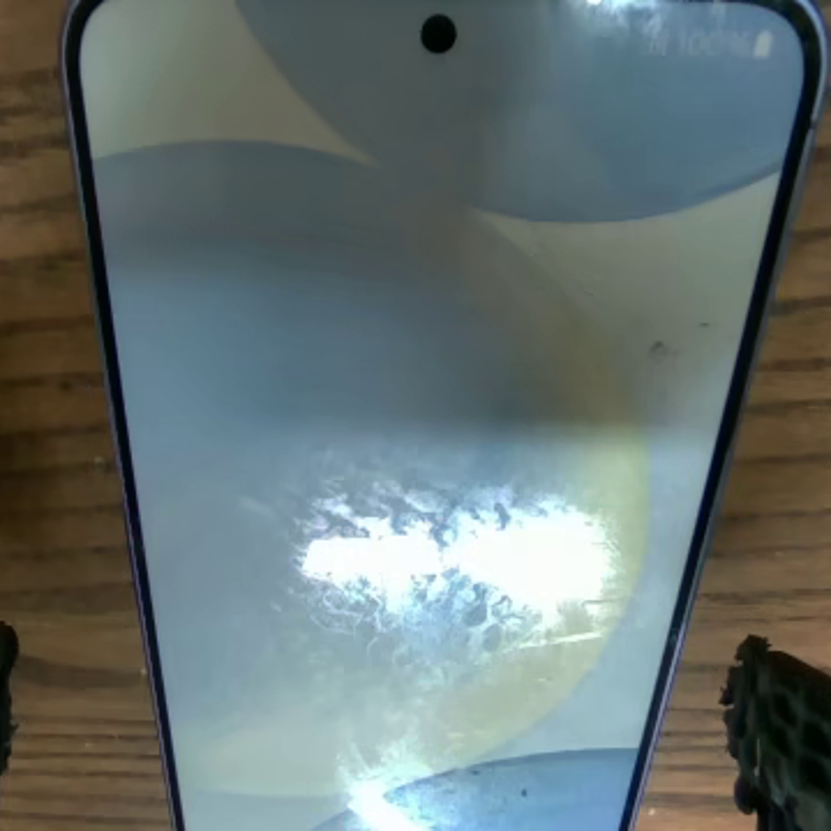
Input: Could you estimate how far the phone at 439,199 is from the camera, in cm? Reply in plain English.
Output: I'd say 7.8 cm.
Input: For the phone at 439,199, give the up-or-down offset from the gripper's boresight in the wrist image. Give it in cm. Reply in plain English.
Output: 5.8 cm up in the tool frame.
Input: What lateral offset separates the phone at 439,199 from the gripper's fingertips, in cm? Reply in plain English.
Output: 0.7 cm right, more or less.
